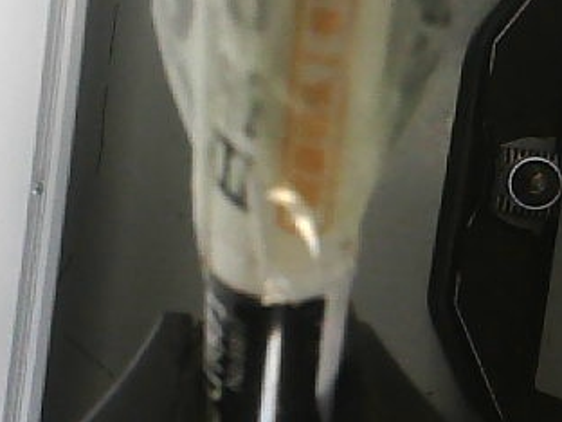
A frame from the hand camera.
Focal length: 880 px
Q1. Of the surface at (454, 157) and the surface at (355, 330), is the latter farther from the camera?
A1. no

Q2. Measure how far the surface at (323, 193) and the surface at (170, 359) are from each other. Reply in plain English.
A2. I get 0.031 m.

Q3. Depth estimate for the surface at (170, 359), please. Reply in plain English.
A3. Somewhere near 0.106 m.

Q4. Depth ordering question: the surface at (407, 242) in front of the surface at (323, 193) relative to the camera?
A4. no

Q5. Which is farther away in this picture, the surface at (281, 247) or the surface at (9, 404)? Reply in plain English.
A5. I think the surface at (9, 404).

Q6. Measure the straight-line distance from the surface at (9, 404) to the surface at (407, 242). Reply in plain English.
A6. Approximately 0.713 m.

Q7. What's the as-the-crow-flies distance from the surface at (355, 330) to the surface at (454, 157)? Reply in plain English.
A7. The distance is about 0.903 m.

